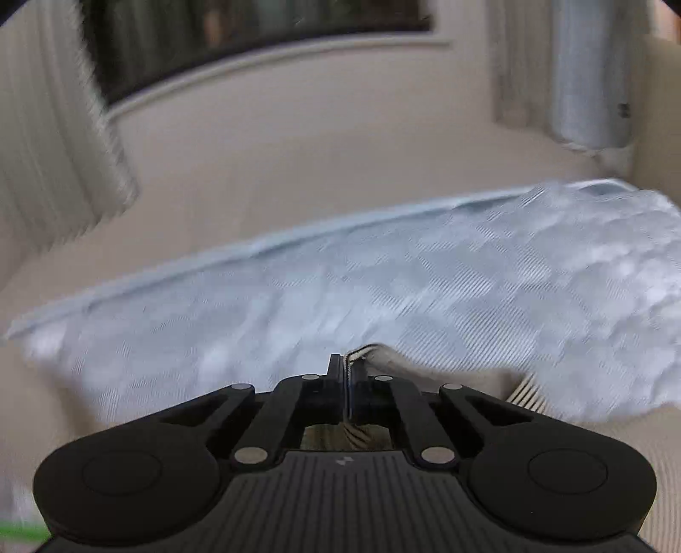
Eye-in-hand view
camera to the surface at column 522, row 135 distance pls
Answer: about 830 millimeters
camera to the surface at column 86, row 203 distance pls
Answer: about 828 millimeters
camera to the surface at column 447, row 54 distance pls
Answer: about 893 millimeters
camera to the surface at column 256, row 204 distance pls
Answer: about 643 millimeters
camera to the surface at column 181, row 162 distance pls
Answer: about 962 millimeters
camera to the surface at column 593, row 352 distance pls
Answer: about 144 millimeters
